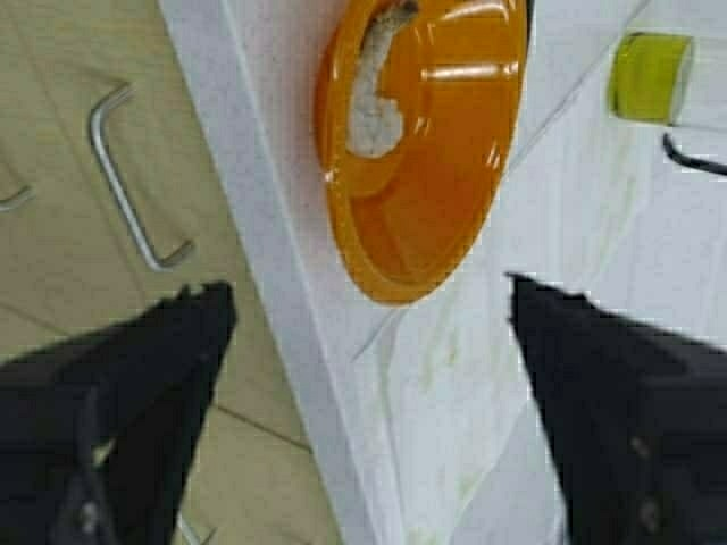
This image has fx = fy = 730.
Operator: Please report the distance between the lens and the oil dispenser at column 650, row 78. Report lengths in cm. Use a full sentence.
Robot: The oil dispenser at column 650, row 78 appears at a camera distance of 67.4 centimeters.
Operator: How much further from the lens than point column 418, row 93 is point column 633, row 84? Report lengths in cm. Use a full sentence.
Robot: The distance from the camera to point column 633, row 84 minus the distance to point column 418, row 93 comes out to 31.4 centimeters.
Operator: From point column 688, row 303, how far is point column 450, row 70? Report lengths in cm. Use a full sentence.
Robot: Going straight from point column 688, row 303 to point column 450, row 70 covers 80.0 centimeters.
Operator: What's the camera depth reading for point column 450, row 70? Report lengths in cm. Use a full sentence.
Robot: Point column 450, row 70 is at a depth of 37.3 centimeters.
